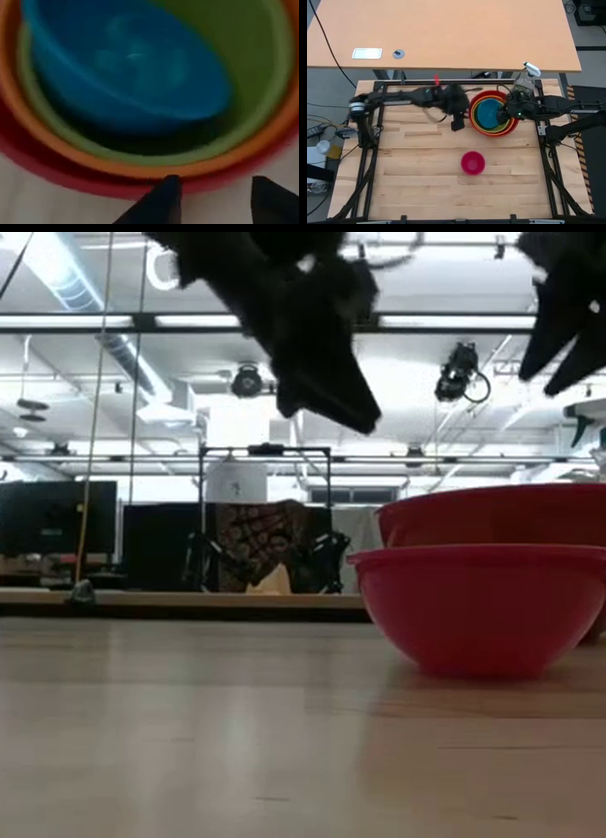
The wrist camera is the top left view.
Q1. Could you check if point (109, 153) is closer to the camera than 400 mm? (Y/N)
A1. Y.

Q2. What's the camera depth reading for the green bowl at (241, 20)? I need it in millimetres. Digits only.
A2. 252

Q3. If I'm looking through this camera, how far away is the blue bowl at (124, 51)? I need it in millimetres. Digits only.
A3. 255

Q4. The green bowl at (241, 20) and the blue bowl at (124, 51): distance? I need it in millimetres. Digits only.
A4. 94

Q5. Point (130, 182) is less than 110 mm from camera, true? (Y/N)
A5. N.

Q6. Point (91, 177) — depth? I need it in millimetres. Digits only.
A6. 183

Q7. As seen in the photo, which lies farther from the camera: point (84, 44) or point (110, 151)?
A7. point (84, 44)

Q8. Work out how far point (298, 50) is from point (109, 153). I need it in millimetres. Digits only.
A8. 141

